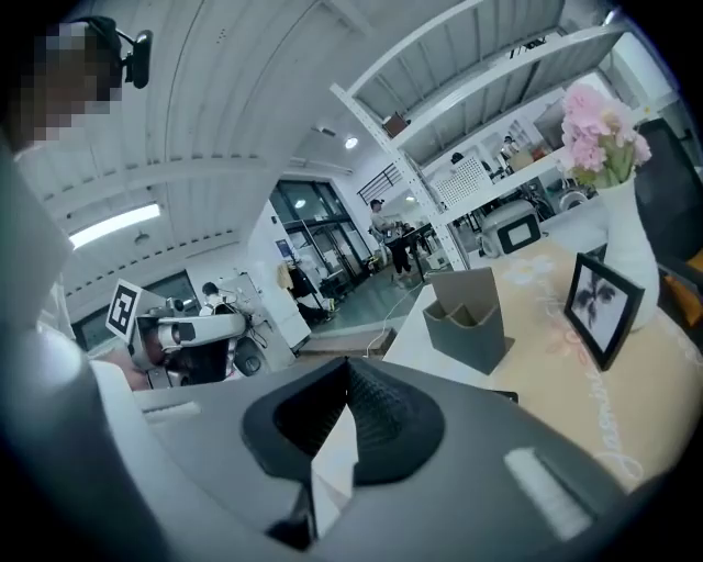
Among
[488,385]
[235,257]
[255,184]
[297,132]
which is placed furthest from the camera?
[235,257]

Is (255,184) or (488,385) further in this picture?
(255,184)

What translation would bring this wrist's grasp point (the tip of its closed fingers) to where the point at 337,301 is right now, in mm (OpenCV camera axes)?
(-264, 595, 4123)

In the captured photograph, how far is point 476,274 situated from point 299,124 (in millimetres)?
2270

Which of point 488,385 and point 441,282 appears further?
point 441,282

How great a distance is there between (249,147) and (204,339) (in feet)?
7.73

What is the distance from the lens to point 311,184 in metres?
5.76

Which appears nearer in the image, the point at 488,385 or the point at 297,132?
the point at 488,385

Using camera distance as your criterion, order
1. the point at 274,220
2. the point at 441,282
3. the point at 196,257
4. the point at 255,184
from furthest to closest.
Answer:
1. the point at 274,220
2. the point at 196,257
3. the point at 255,184
4. the point at 441,282

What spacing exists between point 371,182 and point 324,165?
1889mm

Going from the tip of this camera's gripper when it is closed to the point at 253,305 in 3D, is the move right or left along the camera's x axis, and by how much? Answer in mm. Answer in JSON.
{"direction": "left", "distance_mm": 1607}

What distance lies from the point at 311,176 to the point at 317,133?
1594 millimetres

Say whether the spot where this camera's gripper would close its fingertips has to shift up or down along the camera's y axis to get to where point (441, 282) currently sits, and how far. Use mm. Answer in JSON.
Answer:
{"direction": "up", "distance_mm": 39}

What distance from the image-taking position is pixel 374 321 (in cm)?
201.6

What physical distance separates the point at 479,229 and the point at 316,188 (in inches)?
212.99

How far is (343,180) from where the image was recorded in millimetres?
6193

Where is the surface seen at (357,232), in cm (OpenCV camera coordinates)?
(34.8, -166.4, 616.5)

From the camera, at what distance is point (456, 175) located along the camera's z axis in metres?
0.78

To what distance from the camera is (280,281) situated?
3.19 meters

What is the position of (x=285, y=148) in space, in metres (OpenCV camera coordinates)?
(-0.795, -1.606, 1.722)

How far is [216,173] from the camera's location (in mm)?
1474

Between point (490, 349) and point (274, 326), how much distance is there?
3057mm

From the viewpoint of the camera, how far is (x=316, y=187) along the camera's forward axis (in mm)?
5819

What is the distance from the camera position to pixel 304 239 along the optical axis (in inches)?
187.35

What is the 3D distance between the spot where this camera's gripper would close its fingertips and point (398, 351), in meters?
0.39

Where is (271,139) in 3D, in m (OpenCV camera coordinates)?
(-0.917, -1.638, 1.565)

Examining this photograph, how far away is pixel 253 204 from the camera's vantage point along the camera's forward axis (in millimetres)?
2436
